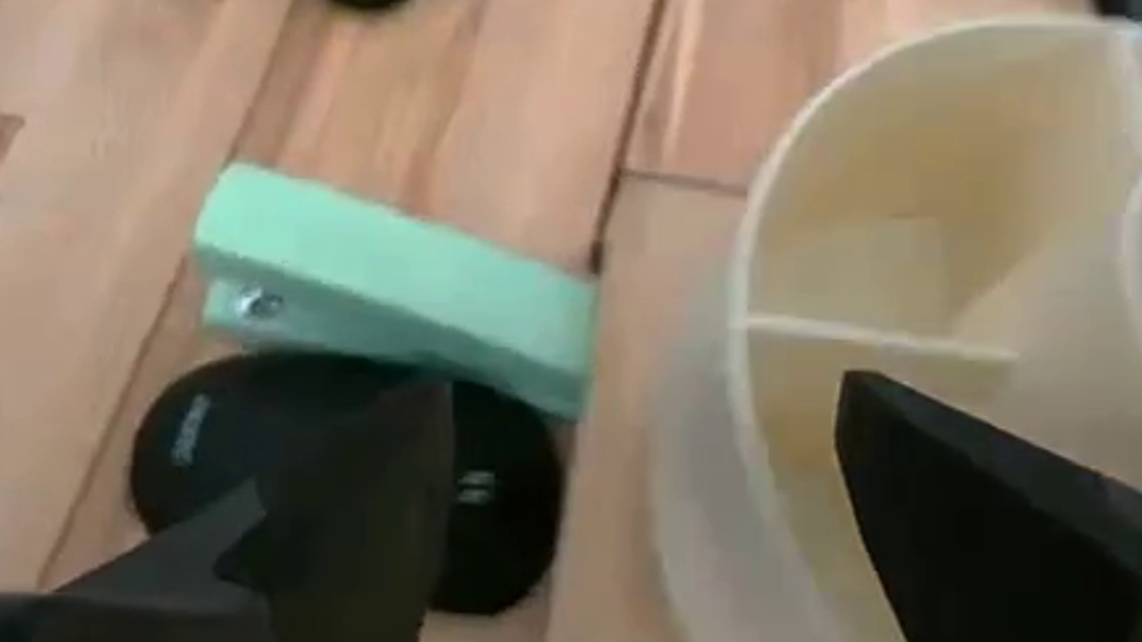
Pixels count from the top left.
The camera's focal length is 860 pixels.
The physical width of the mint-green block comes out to 1.5 inches.
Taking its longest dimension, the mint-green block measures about 4.1 inches.
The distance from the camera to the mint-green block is 8.7 inches.
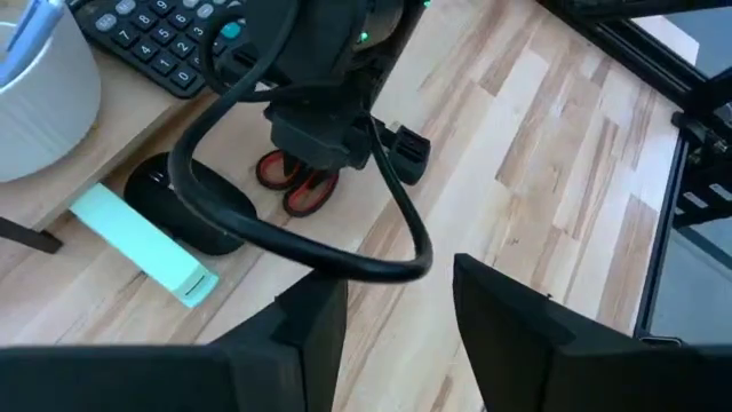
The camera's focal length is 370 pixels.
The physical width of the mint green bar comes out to 1.2 inches.
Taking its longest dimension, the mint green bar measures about 4.9 inches.
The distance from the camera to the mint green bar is 11.5 inches.
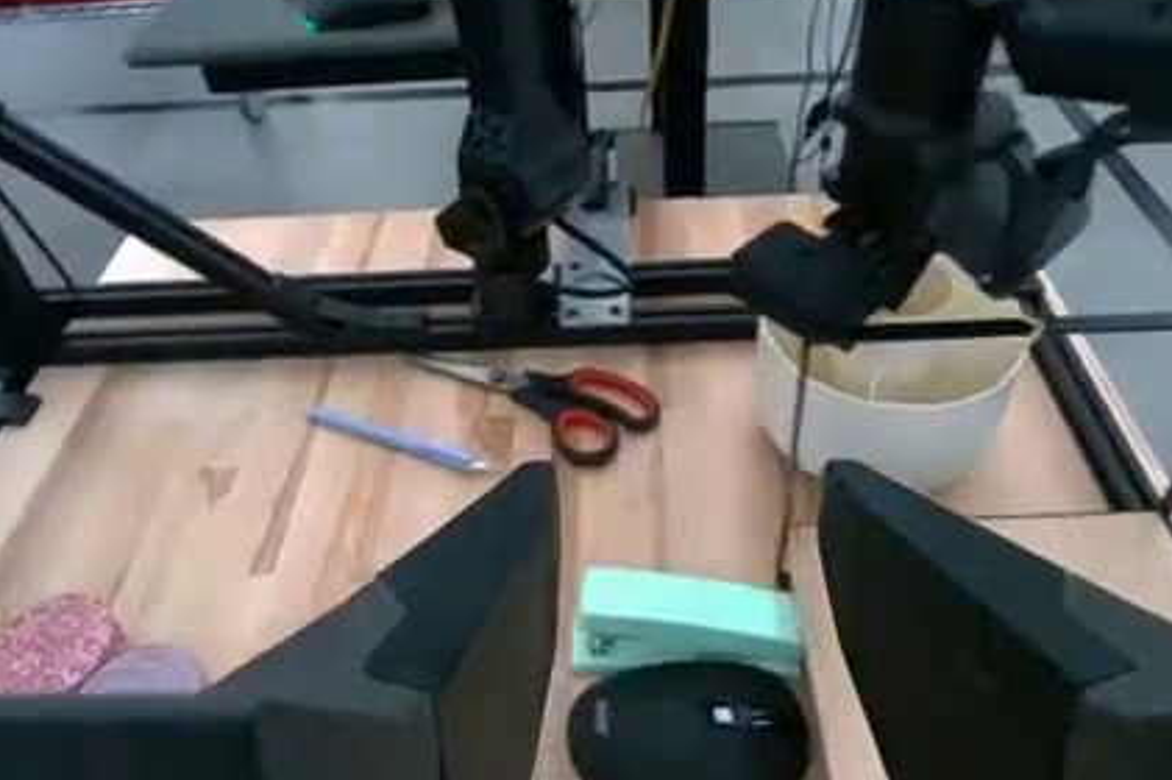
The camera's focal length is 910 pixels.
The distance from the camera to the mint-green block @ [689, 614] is 17.2 inches.
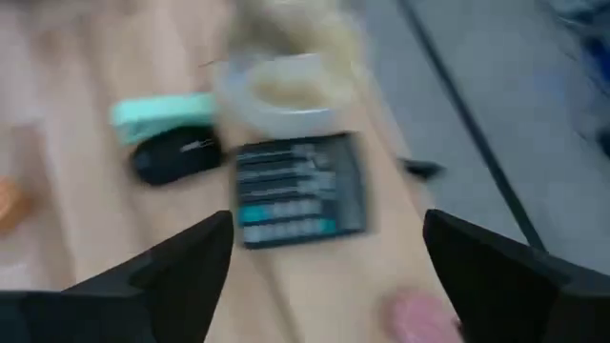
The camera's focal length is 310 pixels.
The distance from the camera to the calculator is 13.3 inches.
